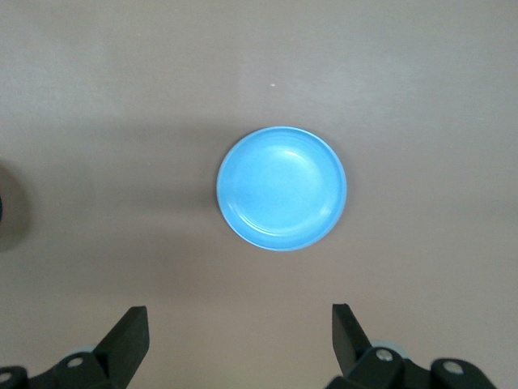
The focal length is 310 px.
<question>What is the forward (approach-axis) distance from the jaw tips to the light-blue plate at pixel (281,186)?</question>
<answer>33.2 cm</answer>
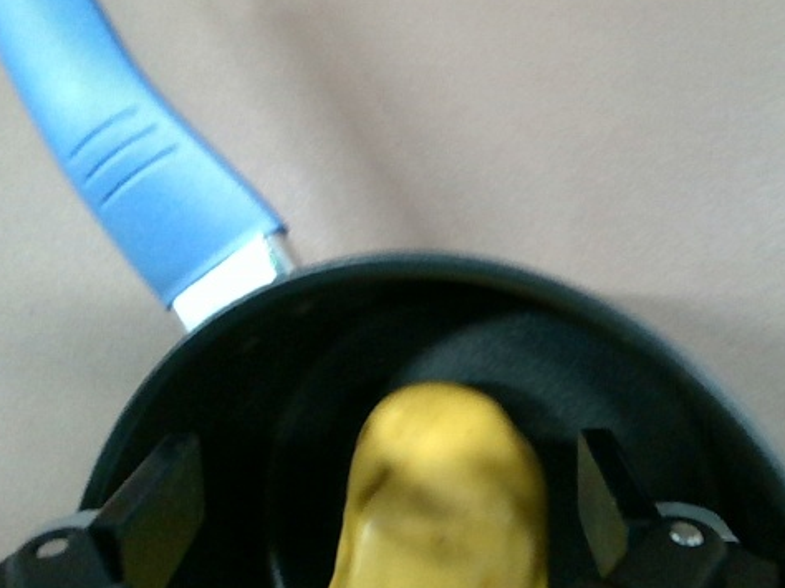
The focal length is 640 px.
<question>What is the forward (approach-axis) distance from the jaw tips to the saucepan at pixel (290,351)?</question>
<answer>3.1 cm</answer>
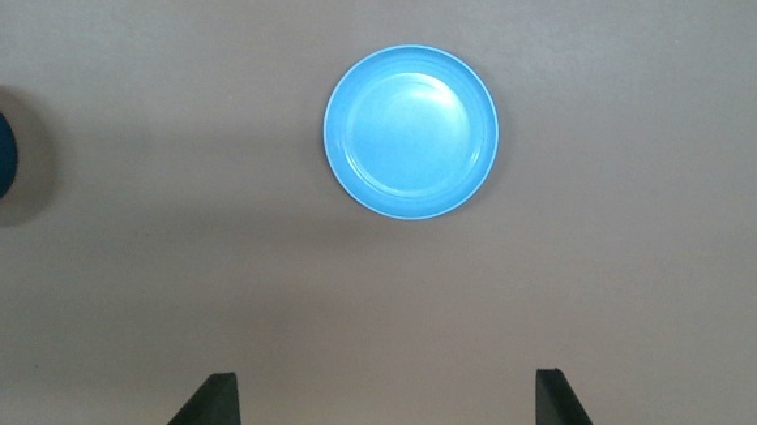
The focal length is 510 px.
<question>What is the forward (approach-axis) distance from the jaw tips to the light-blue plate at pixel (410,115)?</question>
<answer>42.6 cm</answer>
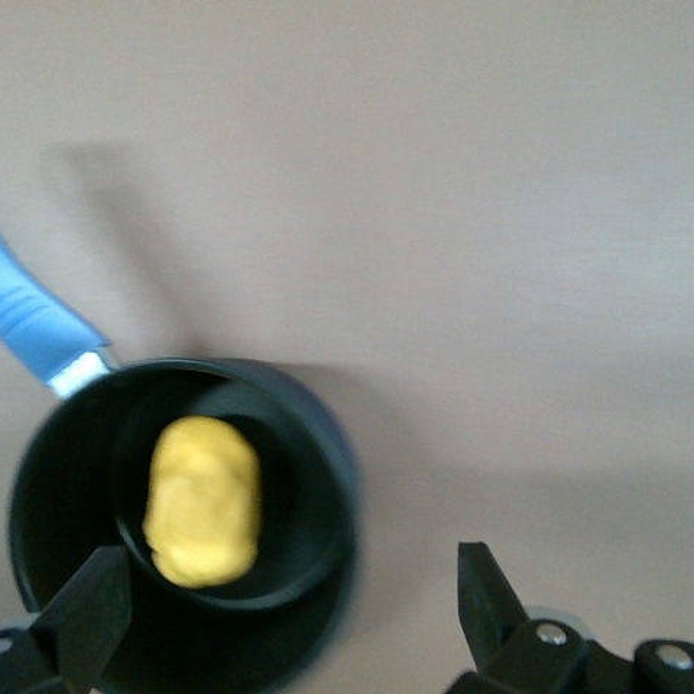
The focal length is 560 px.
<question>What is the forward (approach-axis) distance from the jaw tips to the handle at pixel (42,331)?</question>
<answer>9.6 cm</answer>
